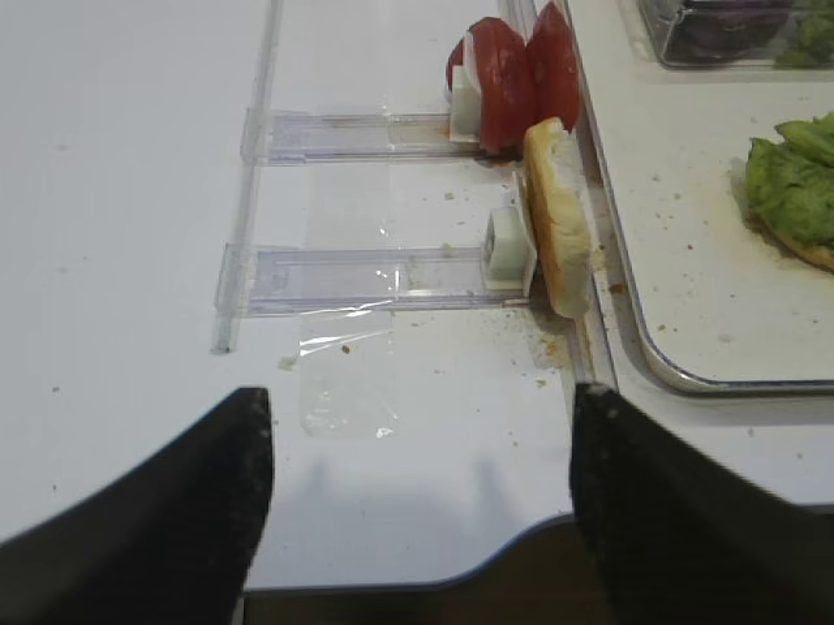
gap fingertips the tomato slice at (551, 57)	10.8 inches.
